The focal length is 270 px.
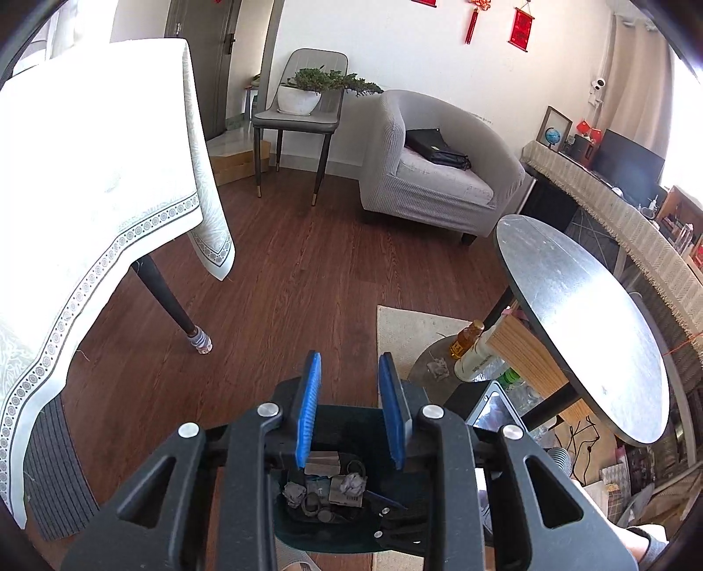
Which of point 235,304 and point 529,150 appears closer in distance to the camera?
point 235,304

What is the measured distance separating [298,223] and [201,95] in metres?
1.71

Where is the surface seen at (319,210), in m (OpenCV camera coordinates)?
(-0.147, -0.401, 1.299)

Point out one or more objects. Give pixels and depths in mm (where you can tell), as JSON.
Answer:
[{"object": "armchair", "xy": [431, 176], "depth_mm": 1021}, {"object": "clothed table", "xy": [88, 176]}, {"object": "bin", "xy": [347, 417], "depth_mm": 402}, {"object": "round table", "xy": [585, 334]}]

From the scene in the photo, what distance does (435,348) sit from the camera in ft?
2.18

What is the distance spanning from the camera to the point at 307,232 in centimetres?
114.9

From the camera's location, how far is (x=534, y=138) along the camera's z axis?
1293 mm

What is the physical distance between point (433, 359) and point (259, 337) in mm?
480

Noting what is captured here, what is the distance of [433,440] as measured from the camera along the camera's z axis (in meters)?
0.07

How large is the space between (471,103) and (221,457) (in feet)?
6.07

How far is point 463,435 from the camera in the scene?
6.4 cm

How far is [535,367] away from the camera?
0.35m

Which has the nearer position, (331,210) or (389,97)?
(389,97)

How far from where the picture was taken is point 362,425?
0.42m

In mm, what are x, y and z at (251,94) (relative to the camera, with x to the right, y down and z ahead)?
(-1089, -2194, 2279)

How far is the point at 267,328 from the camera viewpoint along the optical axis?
771 mm

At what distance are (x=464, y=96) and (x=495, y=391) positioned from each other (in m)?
1.74

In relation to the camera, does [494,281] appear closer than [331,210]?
Yes
